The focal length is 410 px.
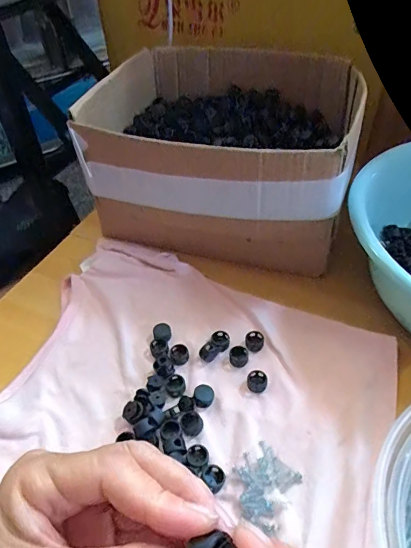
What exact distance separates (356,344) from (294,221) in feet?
0.408

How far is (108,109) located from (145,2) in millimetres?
221

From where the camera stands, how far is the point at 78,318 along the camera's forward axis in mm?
411

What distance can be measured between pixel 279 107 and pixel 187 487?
1.527 feet

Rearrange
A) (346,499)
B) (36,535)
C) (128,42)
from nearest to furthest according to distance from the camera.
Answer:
1. (36,535)
2. (346,499)
3. (128,42)

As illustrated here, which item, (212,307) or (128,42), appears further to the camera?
(128,42)

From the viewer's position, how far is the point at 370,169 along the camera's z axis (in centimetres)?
42.1

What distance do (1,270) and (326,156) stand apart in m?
0.438

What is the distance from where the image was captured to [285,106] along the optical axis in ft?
1.684

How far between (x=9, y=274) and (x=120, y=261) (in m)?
0.189

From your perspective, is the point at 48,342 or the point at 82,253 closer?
the point at 48,342

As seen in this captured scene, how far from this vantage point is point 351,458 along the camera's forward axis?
30.9 cm

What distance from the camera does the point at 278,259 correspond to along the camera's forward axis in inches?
16.99

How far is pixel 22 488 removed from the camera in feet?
0.555

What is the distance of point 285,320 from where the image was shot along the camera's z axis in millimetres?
396

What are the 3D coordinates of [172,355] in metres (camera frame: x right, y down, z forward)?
(-0.030, 0.073, 0.375)

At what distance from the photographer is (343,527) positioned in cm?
27.7

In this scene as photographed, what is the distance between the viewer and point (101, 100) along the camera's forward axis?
450 mm

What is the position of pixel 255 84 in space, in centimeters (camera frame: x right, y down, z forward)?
(6.3, -23.6, 51.5)

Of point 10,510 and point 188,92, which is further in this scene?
point 188,92

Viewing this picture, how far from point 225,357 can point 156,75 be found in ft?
1.259

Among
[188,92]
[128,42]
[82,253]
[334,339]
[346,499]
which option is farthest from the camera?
[128,42]

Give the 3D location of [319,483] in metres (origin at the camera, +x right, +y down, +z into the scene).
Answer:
(0.082, 0.151, 0.298)
